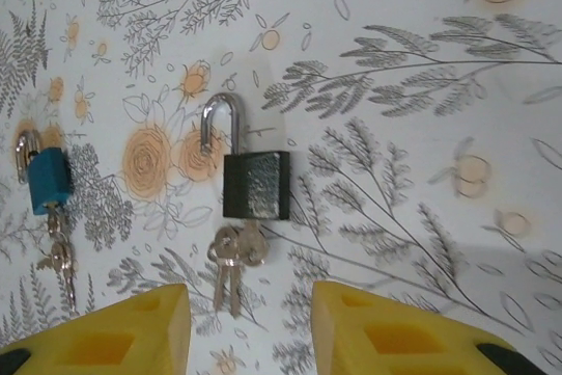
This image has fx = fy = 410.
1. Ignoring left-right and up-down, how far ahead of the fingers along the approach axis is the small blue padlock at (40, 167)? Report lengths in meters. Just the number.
0.169
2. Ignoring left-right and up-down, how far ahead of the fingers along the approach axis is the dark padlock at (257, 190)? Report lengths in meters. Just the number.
0.076
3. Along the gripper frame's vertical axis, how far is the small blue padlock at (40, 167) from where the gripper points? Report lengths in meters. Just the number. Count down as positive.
0.053
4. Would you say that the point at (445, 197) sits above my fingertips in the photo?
yes
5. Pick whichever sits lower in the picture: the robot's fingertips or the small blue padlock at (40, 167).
the robot's fingertips
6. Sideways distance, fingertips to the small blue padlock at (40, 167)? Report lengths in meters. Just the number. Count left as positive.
0.136
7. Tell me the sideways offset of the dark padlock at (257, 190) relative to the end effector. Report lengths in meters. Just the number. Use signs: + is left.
-0.004
